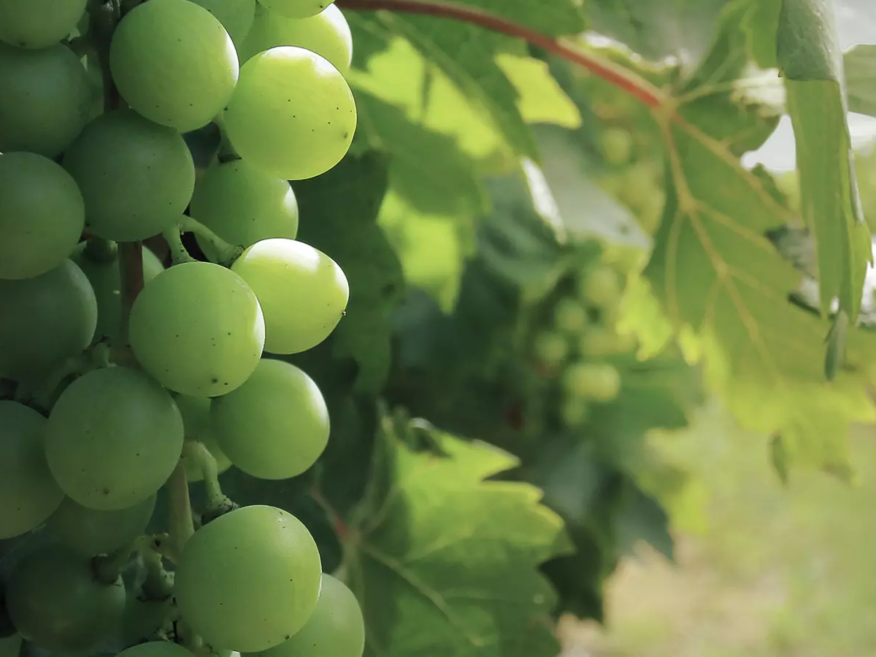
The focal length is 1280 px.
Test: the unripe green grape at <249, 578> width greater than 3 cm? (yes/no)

no

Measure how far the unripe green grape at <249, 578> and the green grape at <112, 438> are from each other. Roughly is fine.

around 2 cm

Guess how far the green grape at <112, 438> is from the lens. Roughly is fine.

around 13 cm

